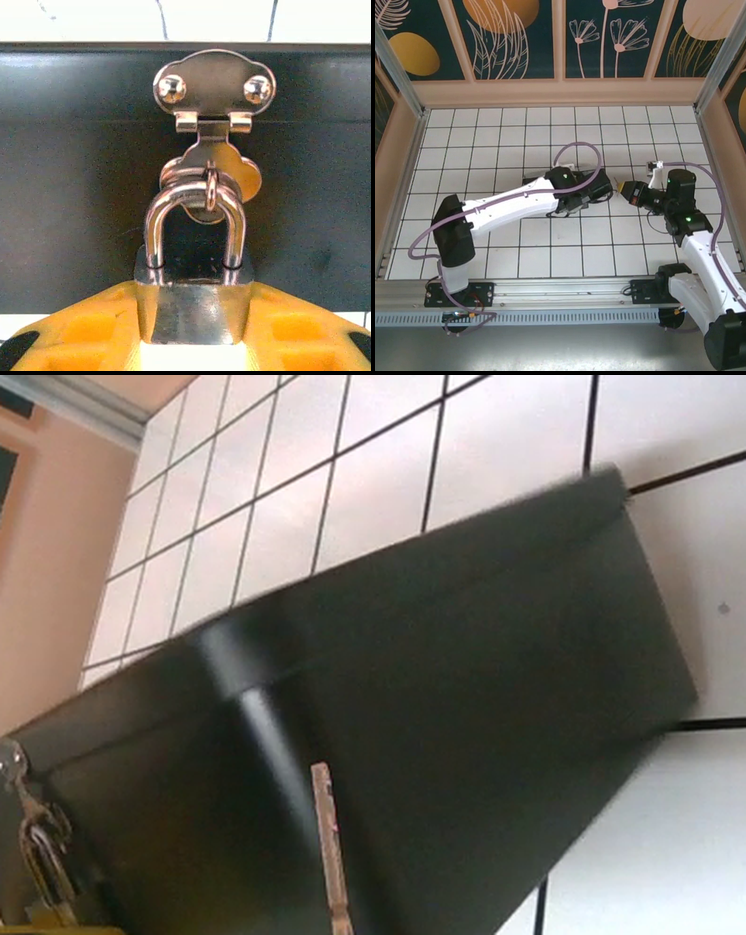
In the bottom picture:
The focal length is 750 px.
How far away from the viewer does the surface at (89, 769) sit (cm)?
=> 17.7 centimetres
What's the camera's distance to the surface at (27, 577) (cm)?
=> 81.6 centimetres
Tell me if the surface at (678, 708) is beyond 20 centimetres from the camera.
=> yes
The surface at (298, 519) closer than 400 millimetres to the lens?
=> no
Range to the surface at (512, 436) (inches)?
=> 14.9 inches
